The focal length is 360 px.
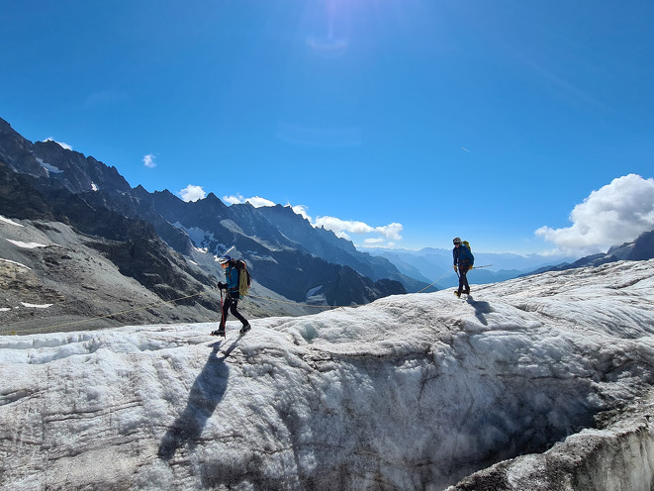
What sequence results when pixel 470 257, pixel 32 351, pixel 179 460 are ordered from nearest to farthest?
1. pixel 179 460
2. pixel 32 351
3. pixel 470 257

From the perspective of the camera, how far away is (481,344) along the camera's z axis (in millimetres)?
13023

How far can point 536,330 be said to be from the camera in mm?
14226

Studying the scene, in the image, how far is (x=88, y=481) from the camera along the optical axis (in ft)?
22.3

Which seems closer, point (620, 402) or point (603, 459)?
point (603, 459)

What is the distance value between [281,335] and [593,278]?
143 feet

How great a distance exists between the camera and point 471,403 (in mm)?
11537

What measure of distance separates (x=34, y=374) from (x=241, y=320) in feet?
19.8

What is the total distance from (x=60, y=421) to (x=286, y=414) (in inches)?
207

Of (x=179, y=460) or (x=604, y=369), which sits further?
(x=604, y=369)

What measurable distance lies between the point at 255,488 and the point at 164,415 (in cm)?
274

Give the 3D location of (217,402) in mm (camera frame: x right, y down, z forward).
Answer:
(-2892, 4127, 9252)

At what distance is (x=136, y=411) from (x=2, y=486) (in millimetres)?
2533

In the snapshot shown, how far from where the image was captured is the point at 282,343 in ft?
39.1

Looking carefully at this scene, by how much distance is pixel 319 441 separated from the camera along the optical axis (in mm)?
9513

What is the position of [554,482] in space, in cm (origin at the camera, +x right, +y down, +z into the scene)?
(511, 536, 834)

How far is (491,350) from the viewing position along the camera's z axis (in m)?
12.9

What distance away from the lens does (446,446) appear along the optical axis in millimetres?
10524

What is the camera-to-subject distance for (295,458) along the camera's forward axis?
8.89 m

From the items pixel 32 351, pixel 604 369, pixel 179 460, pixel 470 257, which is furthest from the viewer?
pixel 470 257

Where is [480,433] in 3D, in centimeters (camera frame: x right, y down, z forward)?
(453, 560, 1090)

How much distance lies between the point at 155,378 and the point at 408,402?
7.37 meters

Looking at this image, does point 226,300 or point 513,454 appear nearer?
point 513,454
